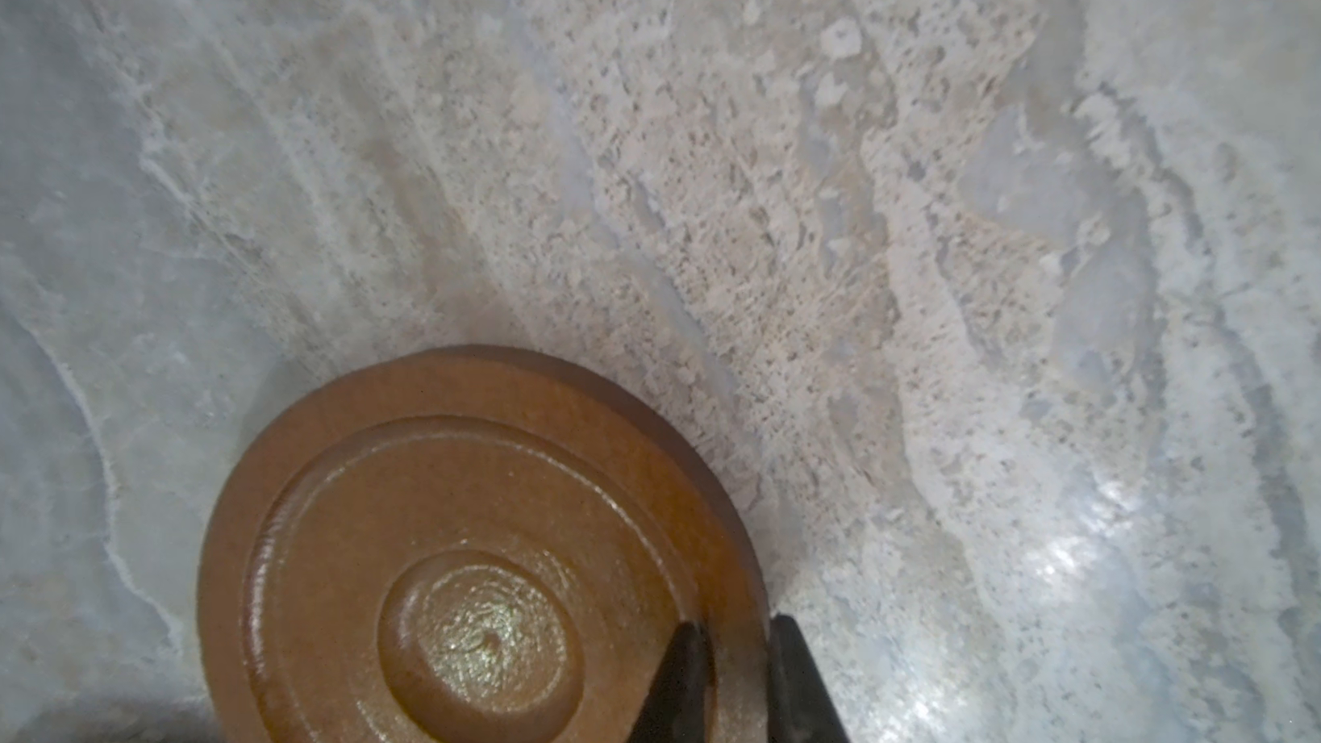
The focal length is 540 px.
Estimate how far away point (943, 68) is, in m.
0.087
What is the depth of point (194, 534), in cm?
11.5
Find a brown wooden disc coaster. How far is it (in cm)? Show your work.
Location: (471, 537)
Edges: (201, 567), (757, 567)
Apparent span = 757 - 201 = 556 px
Actual span: about 10.7 cm
Depth = focal length * actual span / apparent span = 540 * 10.7 / 556 = 10.4 cm
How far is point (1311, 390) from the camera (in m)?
0.089
